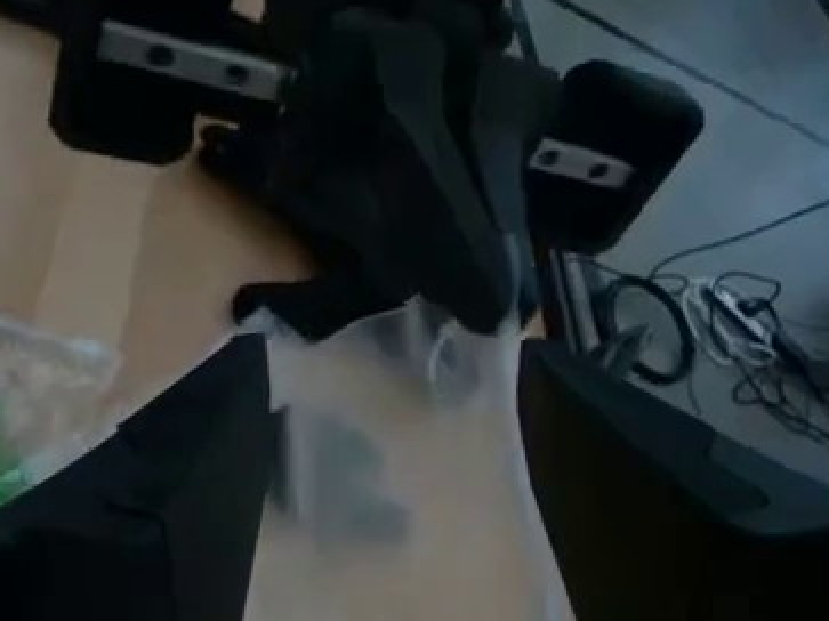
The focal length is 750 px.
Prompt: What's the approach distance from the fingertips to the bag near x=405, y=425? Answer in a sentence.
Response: Depth-wise, along the approach, the bag near x=405, y=425 lies in front of the fingers by 0.272 meters.

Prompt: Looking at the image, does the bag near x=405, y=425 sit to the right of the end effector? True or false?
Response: true

